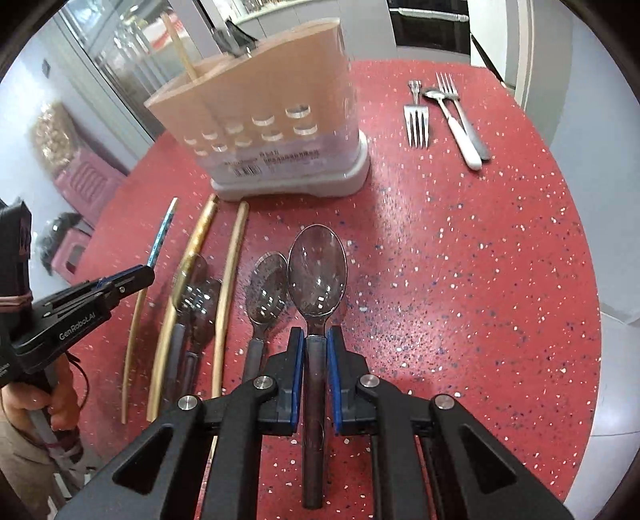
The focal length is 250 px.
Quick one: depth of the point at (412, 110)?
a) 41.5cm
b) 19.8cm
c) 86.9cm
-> b
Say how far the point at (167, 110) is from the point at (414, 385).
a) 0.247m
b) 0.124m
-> a
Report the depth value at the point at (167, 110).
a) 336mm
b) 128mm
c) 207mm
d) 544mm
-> b
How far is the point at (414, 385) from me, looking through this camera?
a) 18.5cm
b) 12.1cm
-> b
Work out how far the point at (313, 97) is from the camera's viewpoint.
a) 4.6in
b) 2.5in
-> a
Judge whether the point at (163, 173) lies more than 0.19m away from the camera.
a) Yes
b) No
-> a
